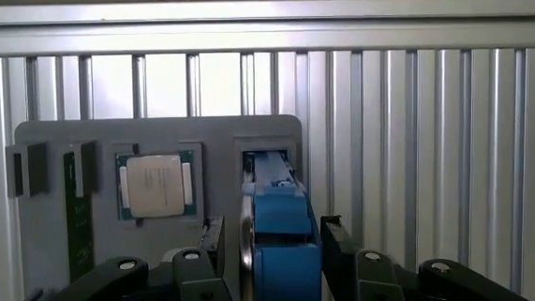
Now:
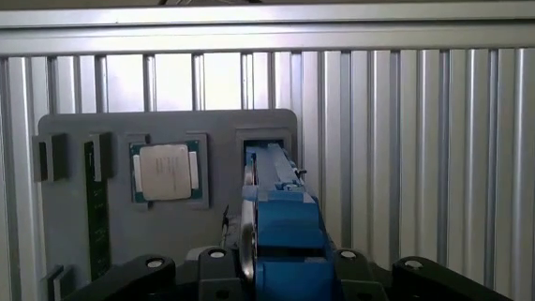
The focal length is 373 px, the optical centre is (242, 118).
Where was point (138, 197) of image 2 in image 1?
[125, 214]
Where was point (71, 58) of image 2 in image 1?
[53, 59]
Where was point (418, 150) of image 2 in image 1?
[437, 160]
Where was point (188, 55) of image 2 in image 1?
[182, 56]
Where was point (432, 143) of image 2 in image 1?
[452, 153]
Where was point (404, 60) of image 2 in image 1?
[421, 61]
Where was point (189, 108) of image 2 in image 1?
[183, 114]
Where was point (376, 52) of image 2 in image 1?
[390, 53]
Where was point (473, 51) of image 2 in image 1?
[498, 50]
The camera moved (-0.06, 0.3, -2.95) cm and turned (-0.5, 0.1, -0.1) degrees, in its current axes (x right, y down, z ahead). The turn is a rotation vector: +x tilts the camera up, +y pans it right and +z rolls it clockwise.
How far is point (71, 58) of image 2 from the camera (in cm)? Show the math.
Match in image 1: (53, 59)
Lens distortion: small
With the camera's turn undone = (53, 59) rotated by (0.5, -0.1, 0.1) degrees = (52, 55)
Parallax in x = 52 - 71 = -19 px
Pixels from centre = 52 - 242 = -190 px
Depth = (focal length × move right - pixels from centre × move ahead) / parallax = (373 × (-0.06) - (-190) × (-2.95)) / (-19) = (-22.38 - 560.5) / (-19) = -582.88 / (-19) = 30.7 cm
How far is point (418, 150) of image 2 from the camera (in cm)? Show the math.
Match in image 1: (437, 160)
Lens distortion: small
With the camera's turn undone = (437, 160) rotated by (0.5, -0.1, 0.1) degrees = (436, 157)
Parallax in x = 436 - 418 = 18 px
Pixels from centre = 436 - 242 = 194 px
Depth = (focal length × move right - pixels from centre × move ahead) / parallax = (373 × (-0.06) - 194 × (-2.95)) / 18 = (-22.38 - (-572.3)) / 18 = 549.92 / 18 = 30.6 cm
